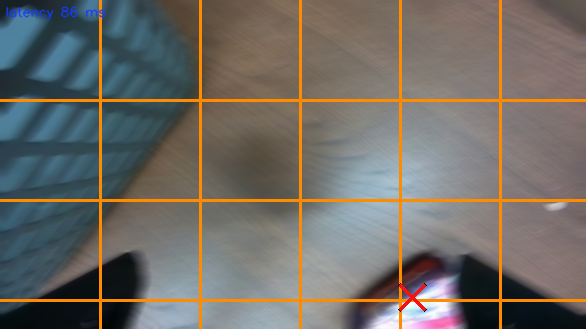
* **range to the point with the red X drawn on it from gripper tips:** 250 millimeters
